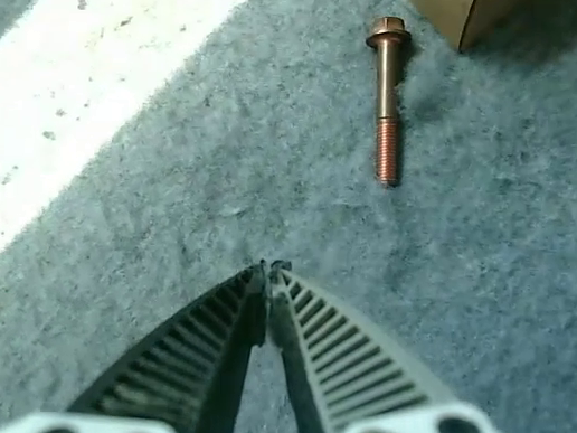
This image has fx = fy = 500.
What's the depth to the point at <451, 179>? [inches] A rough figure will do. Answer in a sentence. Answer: The distance between the lens and the point at <451, 179> is 9 in.
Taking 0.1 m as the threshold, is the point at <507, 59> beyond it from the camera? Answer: yep
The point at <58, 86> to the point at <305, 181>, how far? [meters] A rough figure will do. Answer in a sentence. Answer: As the crow flies, the point at <58, 86> to the point at <305, 181> is 0.15 m.
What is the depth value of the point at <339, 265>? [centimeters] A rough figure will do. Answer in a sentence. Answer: Relative to the camera, the point at <339, 265> sits at a depth of 23 cm.
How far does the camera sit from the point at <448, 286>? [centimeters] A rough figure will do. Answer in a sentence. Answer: From the lens, the point at <448, 286> is about 22 cm away.
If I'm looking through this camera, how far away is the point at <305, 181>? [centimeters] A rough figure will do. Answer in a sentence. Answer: Measured from the camera, the point at <305, 181> is 24 cm away.
